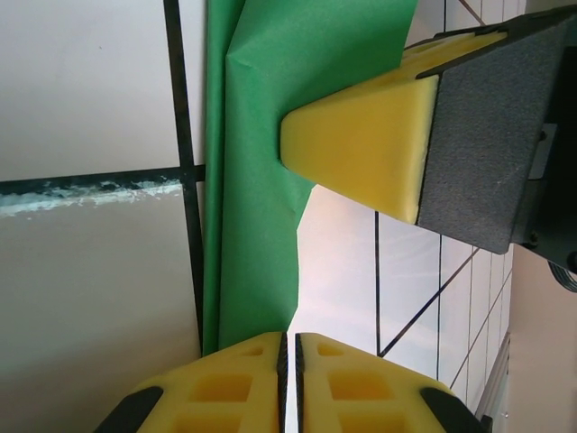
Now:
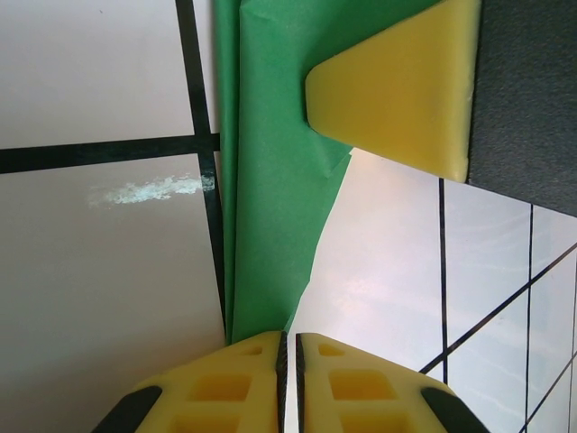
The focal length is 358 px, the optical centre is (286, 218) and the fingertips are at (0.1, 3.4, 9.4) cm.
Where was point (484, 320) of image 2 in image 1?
[406, 327]
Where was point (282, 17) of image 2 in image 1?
[263, 66]
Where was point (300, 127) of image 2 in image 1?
[275, 163]
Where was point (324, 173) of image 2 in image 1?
[293, 204]
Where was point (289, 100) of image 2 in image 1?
[266, 139]
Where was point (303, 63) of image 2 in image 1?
[279, 108]
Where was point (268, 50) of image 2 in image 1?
[250, 93]
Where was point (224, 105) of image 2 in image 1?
[212, 139]
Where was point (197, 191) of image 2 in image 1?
[181, 217]
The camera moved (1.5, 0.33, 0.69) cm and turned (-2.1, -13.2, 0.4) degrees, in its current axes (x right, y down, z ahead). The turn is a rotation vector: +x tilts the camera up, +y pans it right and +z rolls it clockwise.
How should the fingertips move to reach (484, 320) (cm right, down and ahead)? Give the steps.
Same point in image 1: (406, 327)
Lens distortion: small
Corrected for the turn = (406, 327) rotated by (2.1, 13.2, -0.4) degrees = (506, 323)
Shift in x = 506 - 484 = 22 px
Pixels from centre = 506 - 286 = 220 px
Depth = (focal length × move right - pixels from centre × move ahead) / shift = (358 × 1.5 - 220 × 0.69) / 22 = (537 - 151.8) / 22 = 385.2 / 22 = 17.5 cm
Right of the camera = (x - centre x) × depth / focal length = (484 - 286) × 17.5 / 358 = 9.7 cm
Down from the camera = (y - centre y) × depth / focal length = (320 - 218) × 17.5 / 358 = 5.0 cm
From the fingertips = (right, down, depth) - fingertips = (9.7, 5.0, 17.5) - (0.1, 3.4, 9.4) = (9.6, 1.6, 8.1) cm
Between the fingers? no
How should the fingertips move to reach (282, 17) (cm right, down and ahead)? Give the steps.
Same point in image 1: (263, 66)
Lens distortion: small
Corrected for the turn = (263, 66) rotated by (2.1, 13.2, -0.4) degrees = (345, 48)
Shift in x = 345 - 282 = 63 px
Pixels from centre = 345 - 286 = 59 px
Depth = (focal length × move right - pixels from centre × move ahead) / shift = (358 × 1.5 - 59 × 0.69) / 63 = (537 - 40.71) / 63 = 496.29 / 63 = 7.9 cm
Right of the camera = (x - centre x) × depth / focal length = (282 - 286) × 7.9 / 358 = -0.1 cm
Down from the camera = (y - centre y) × depth / focal length = (17 - 218) × 7.9 / 358 = -4.4 cm
From the fingertips = (right, down, depth) - fingertips = (-0.1, -4.4, 7.9) - (0.1, 3.4, 9.4) = (-0.2, -7.8, -1.5) cm
Between the fingers? no
